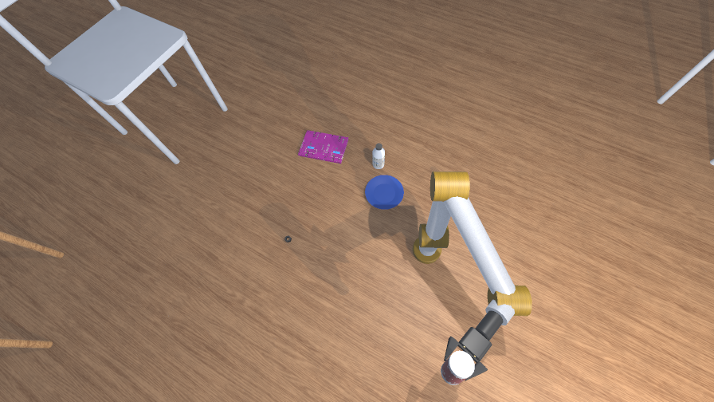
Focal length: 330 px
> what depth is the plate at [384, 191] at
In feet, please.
approx. 5.0 ft
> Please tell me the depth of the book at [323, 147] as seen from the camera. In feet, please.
approx. 5.4 ft
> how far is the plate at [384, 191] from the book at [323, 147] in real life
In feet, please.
approx. 1.3 ft
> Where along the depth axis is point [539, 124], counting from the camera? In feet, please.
approx. 5.5 ft
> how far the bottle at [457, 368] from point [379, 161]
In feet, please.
approx. 3.1 ft
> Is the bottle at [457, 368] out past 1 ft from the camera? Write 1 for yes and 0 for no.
1
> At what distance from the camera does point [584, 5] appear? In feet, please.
approx. 6.6 ft
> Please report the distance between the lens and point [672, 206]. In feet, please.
approx. 4.7 ft
